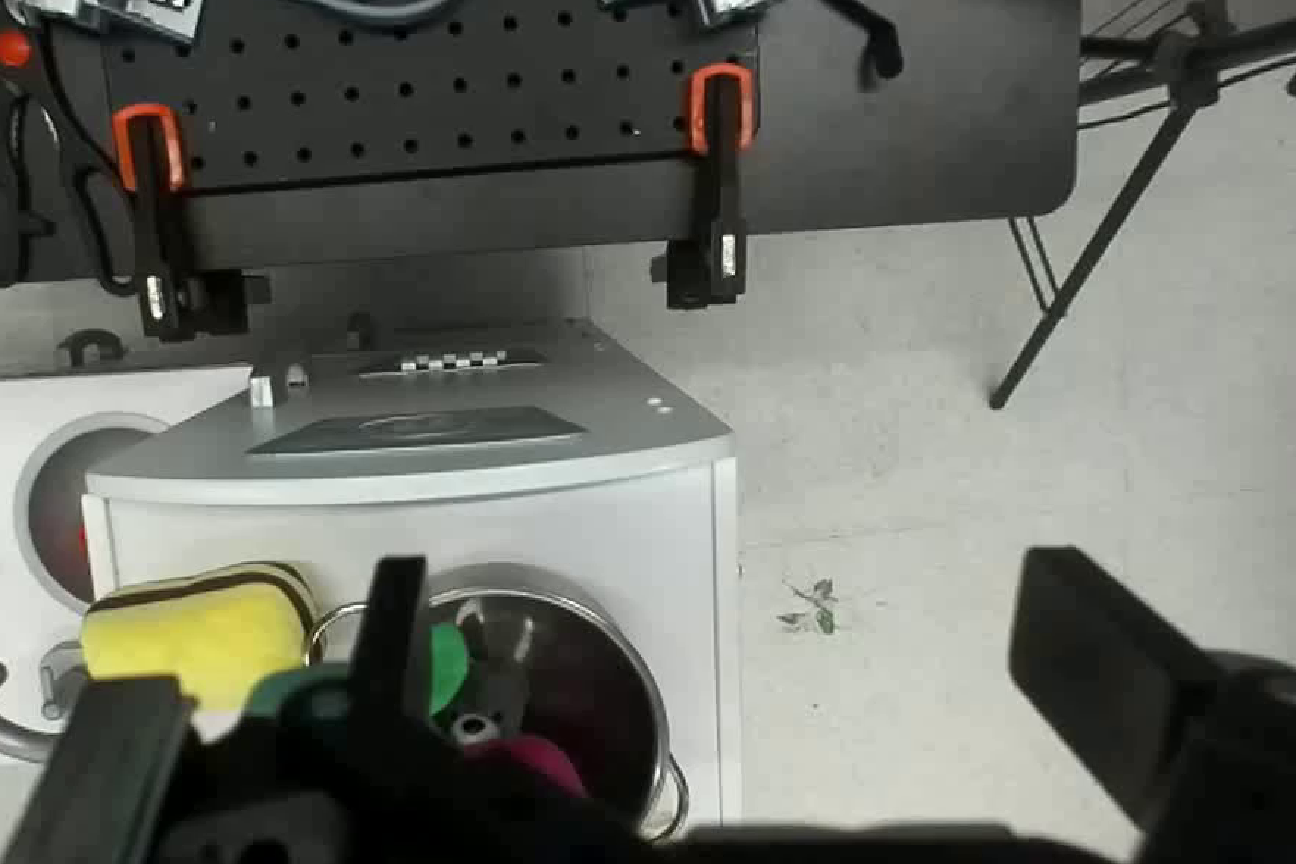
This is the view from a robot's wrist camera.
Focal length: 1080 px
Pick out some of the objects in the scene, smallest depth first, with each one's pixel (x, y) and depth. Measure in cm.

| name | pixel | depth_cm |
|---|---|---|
| yellow sponge | [222, 632] | 38.4 |
| metal pot | [591, 694] | 41.2 |
| black orange clamp | [171, 296] | 49.5 |
| black orange clamp | [710, 266] | 50.1 |

